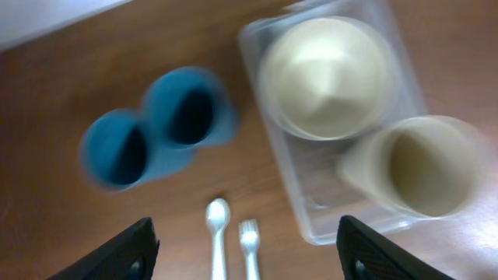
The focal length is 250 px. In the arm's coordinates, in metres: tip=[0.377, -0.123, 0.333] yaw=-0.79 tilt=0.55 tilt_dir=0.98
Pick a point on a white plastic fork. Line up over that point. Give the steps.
White plastic fork: at (247, 226)
Where the gripper would land: (272, 176)
Offset right in the picture ≈ -0.042 m
Offset up in the picture ≈ -0.086 m
Picture right, in the arm's axes = (cos(yaw), sin(yaw)) = (cos(-0.79), sin(-0.79)) = (0.704, -0.710)
Picture up, in the arm's axes = (-sin(yaw), cos(yaw)) = (0.710, 0.704)
Move = offset right · picture right + offset up · picture up = -0.042 · (0.704, -0.710) + (-0.086) · (0.710, 0.704) = (-0.091, -0.031) m
Target = tip + move = (0.377, -0.123) + (-0.091, -0.031) = (0.286, -0.154) m
Length of the move = √((-0.091)² + (-0.031)²) = 0.096 m
Already lined up (within 0.02 m)? 0.096 ≥ 0.02, so no
